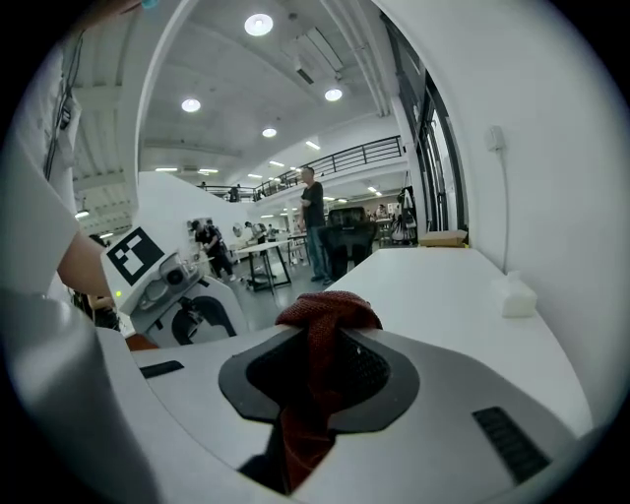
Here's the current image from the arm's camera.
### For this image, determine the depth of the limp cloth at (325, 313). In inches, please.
3.8in

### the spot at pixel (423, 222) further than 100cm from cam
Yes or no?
yes

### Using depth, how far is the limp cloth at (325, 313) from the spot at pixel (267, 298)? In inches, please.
95.6in

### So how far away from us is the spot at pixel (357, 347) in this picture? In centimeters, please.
7.5cm

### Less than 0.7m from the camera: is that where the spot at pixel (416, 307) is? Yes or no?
yes

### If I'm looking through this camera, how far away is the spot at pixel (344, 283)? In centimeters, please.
55.2cm

